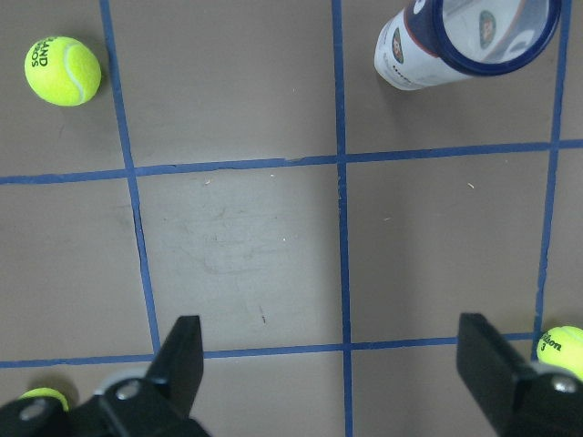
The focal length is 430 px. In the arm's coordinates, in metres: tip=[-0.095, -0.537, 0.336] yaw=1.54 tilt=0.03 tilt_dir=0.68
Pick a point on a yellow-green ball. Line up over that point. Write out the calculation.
Yellow-green ball: pixel (61, 68)
Where the gripper would land: (309, 183)
Gap right in the image: about -0.234 m
Gap up in the image: about 0.124 m
Image right, in the arm's axes = (cos(yaw), sin(yaw)) = (cos(1.54), sin(1.54)) = (0.031, 1.000)
Image up, in the arm's axes = (-sin(yaw), cos(yaw)) = (-1.000, 0.031)
Move = gap right * image right + gap up * image up = -0.234 * (0.031, 1.000) + 0.124 * (-1.000, 0.031) = (-0.131, -0.230) m
Goal = tip + move = (-0.095, -0.537) + (-0.131, -0.230) = (-0.226, -0.767) m
Length of the move = sqrt((-0.131)^2 + (-0.230)^2) = 0.265 m
Lined up to begin with (within 0.02 m)? 0.265 >= 0.02, so no
